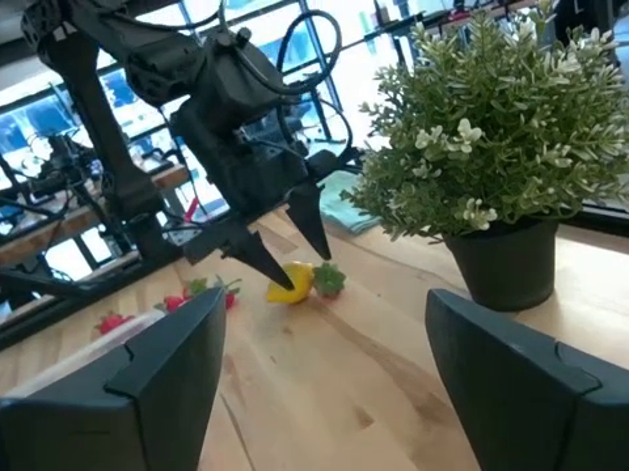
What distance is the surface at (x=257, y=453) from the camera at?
305 mm
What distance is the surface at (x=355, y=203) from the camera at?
329 mm
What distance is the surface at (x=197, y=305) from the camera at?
93 mm
